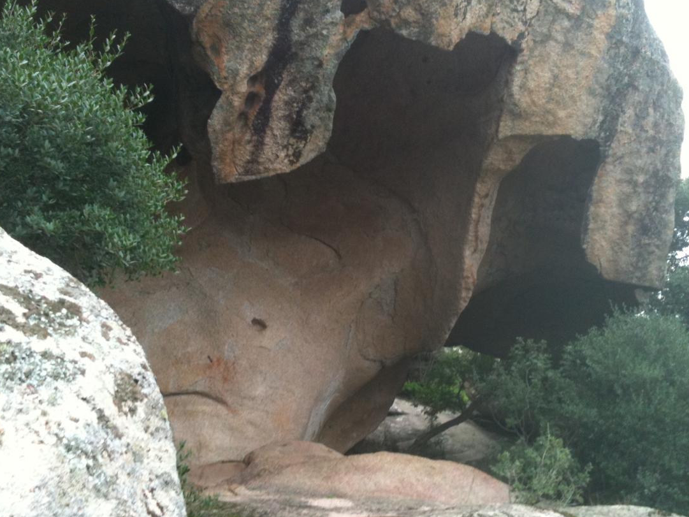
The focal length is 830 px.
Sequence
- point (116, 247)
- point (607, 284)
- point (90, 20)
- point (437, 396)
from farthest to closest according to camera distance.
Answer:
1. point (437, 396)
2. point (607, 284)
3. point (90, 20)
4. point (116, 247)

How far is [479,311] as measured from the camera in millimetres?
12989

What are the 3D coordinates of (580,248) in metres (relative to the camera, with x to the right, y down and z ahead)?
(2.96, -0.12, 10.41)

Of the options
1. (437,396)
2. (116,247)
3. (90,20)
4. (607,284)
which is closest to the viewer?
(116,247)

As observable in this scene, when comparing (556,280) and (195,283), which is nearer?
(195,283)

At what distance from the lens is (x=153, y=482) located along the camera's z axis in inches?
106

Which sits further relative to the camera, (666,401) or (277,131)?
(666,401)

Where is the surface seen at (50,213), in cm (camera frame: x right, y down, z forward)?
(-185, -28, 521)

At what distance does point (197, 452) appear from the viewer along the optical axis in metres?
7.95

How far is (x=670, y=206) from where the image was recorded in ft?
33.6

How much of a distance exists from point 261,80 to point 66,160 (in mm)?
2112

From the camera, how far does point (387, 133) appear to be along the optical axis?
9.69 meters

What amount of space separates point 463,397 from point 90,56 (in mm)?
9742

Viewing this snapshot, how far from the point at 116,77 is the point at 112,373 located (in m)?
6.29

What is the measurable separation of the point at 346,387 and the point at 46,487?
7.98 metres

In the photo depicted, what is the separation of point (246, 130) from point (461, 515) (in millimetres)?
3873

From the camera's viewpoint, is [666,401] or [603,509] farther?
[666,401]

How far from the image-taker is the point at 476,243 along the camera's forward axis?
364 inches

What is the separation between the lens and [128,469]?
260 centimetres

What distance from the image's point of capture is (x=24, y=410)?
243 centimetres

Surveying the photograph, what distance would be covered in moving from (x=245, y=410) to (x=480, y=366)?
658 centimetres

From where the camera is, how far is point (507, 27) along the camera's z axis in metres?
7.98

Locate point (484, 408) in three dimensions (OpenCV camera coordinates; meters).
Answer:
(2.17, 2.33, 12.92)
